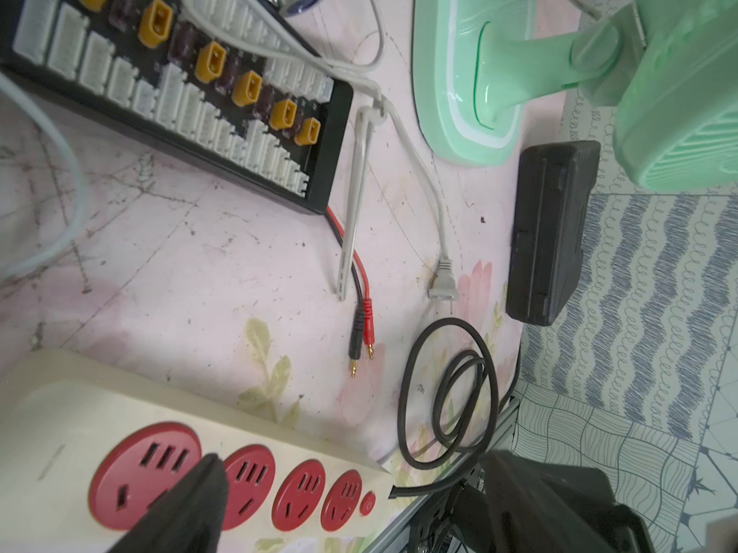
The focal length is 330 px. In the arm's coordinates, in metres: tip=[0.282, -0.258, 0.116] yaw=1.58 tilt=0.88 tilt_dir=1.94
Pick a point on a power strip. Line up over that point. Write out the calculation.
Power strip: pixel (82, 439)
Going straight down, the gripper lands at: (202, 366)
Offset right in the picture ~ -0.051 m
Offset up in the picture ~ 0.001 m
Picture right, in the arm's axes = (cos(yaw), sin(yaw)) = (cos(1.58), sin(1.58)) = (-0.009, 1.000)
Picture up, in the arm's axes = (-sin(yaw), cos(yaw)) = (-1.000, -0.009)
Move = offset right * picture right + offset up * picture up = -0.051 * (-0.009, 1.000) + 0.001 * (-1.000, -0.009) = (-0.001, -0.051) m
New position = tip + move = (0.282, -0.258) + (-0.001, -0.051) = (0.281, -0.309) m
Distance to move = sqrt((-0.001)**2 + (-0.051)**2) = 0.051 m
Lined up to begin with (within 0.02 m)? 0.051 >= 0.02, so no
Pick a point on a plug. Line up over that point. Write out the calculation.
Plug: pixel (442, 291)
Going straight down, the gripper lands at: (202, 366)
Offset right in the picture ~ 0.214 m
Offset up in the picture ~ 0.003 m
Picture right, in the arm's axes = (cos(yaw), sin(yaw)) = (cos(1.58), sin(1.58)) = (-0.009, 1.000)
Picture up, in the arm's axes = (-sin(yaw), cos(yaw)) = (-1.000, -0.009)
Move = offset right * picture right + offset up * picture up = 0.214 * (-0.009, 1.000) + 0.003 * (-1.000, -0.009) = (-0.005, 0.214) m
New position = tip + move = (0.282, -0.258) + (-0.005, 0.214) = (0.277, -0.044) m
Distance to move = sqrt((-0.005)**2 + 0.214**2) = 0.214 m
Lined up to begin with (within 0.02 m)? 0.214 >= 0.02, so no
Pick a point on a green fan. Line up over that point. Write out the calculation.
Green fan: pixel (712, 74)
Going straight down, the gripper lands at: (202, 366)
Offset right in the picture ~ 0.164 m
Offset up in the picture ~ 0.125 m
Picture right, in the arm's axes = (cos(yaw), sin(yaw)) = (cos(1.58), sin(1.58)) = (-0.009, 1.000)
Picture up, in the arm's axes = (-sin(yaw), cos(yaw)) = (-1.000, -0.009)
Move = offset right * picture right + offset up * picture up = 0.164 * (-0.009, 1.000) + 0.125 * (-1.000, -0.009) = (-0.126, 0.163) m
New position = tip + move = (0.282, -0.258) + (-0.126, 0.163) = (0.156, -0.095) m
Distance to move = sqrt((-0.126)**2 + 0.163**2) = 0.206 m
Lined up to begin with (within 0.02 m)? 0.206 >= 0.02, so no
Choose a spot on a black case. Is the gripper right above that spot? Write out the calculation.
Black case: pixel (556, 167)
Going straight down, the gripper lands at: (202, 366)
Offset right in the picture ~ 0.420 m
Offset up in the picture ~ 0.122 m
Picture right, in the arm's axes = (cos(yaw), sin(yaw)) = (cos(1.58), sin(1.58)) = (-0.009, 1.000)
Picture up, in the arm's axes = (-sin(yaw), cos(yaw)) = (-1.000, -0.009)
Move = offset right * picture right + offset up * picture up = 0.420 * (-0.009, 1.000) + 0.122 * (-1.000, -0.009) = (-0.126, 0.419) m
New position = tip + move = (0.282, -0.258) + (-0.126, 0.419) = (0.156, 0.161) m
Distance to move = sqrt((-0.126)**2 + 0.419**2) = 0.438 m
Lined up (within 0.02 m)? 0.438 >= 0.02, so no
